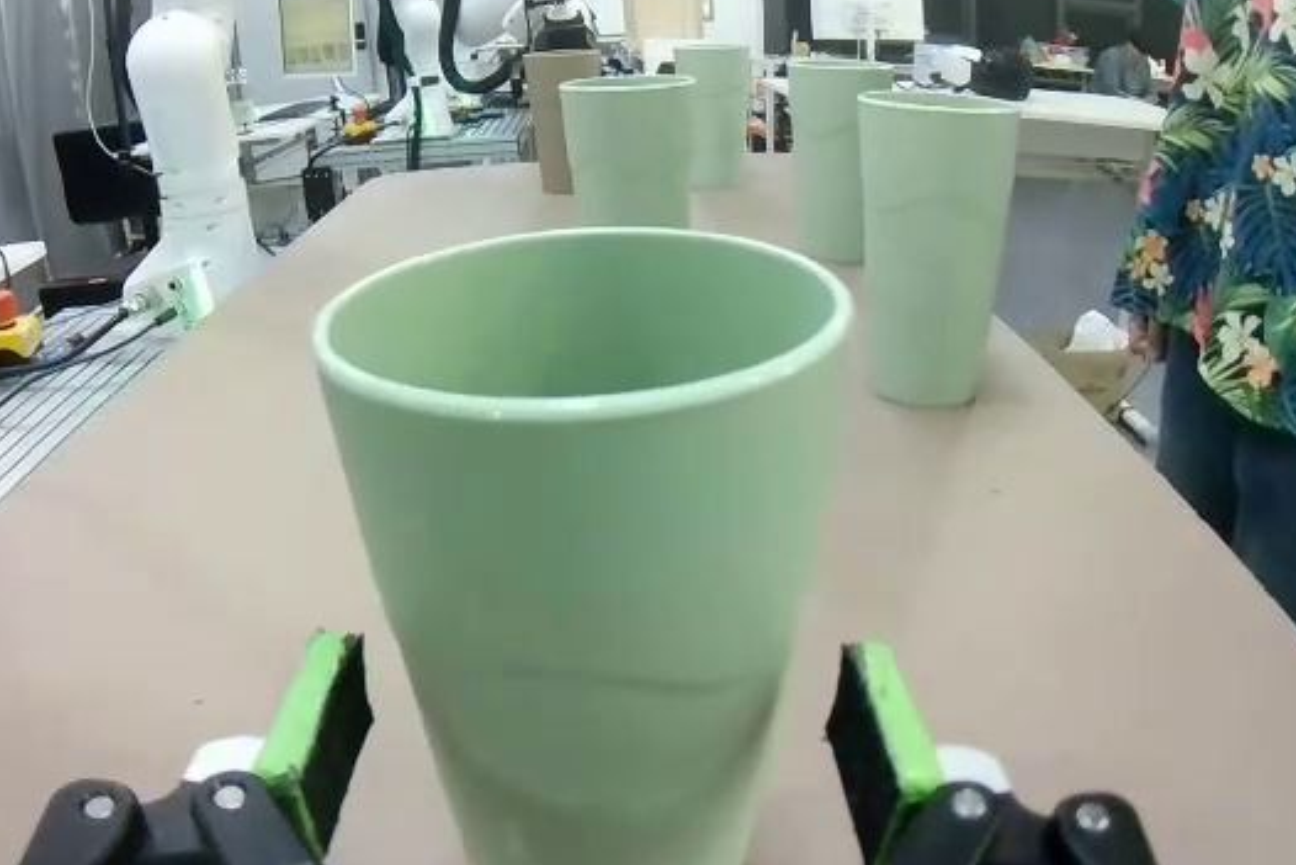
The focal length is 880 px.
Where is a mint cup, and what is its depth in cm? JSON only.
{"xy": [587, 427], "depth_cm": 10.8}
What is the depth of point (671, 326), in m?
0.185
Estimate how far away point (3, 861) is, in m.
0.213
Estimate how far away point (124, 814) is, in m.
0.081
